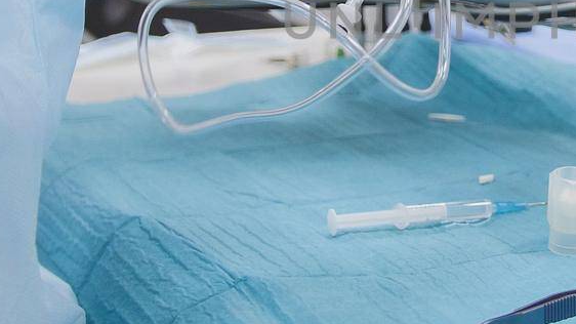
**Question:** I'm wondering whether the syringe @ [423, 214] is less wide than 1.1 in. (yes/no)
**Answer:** yes

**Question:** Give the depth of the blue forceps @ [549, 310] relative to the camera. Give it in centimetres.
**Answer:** 96.3

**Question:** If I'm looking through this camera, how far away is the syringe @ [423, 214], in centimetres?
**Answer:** 109.2

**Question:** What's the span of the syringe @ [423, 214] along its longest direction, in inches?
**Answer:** 4.8

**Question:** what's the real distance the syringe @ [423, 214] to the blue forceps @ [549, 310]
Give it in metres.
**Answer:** 0.151

